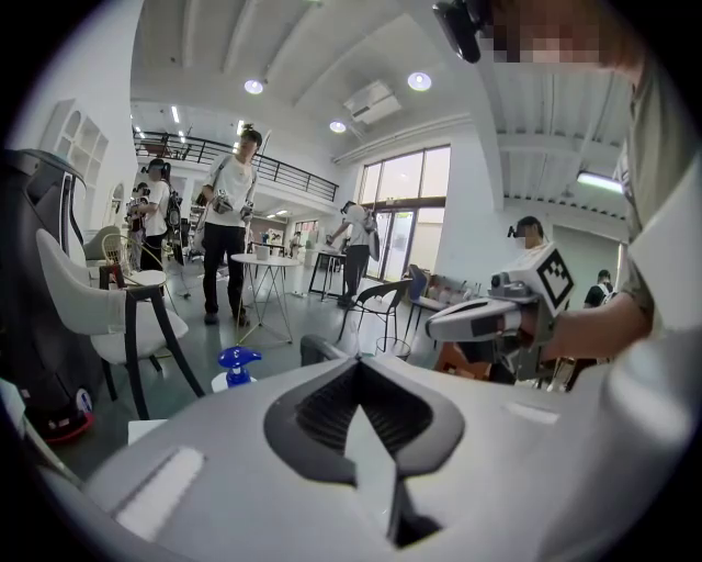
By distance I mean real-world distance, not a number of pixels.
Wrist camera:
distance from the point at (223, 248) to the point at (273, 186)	4.69 m
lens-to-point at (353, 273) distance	2.29 m
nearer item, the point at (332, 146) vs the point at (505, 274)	The point at (505, 274)
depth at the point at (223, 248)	1.21 m
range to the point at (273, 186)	4.69 m
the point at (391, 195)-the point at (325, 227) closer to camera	The point at (391, 195)
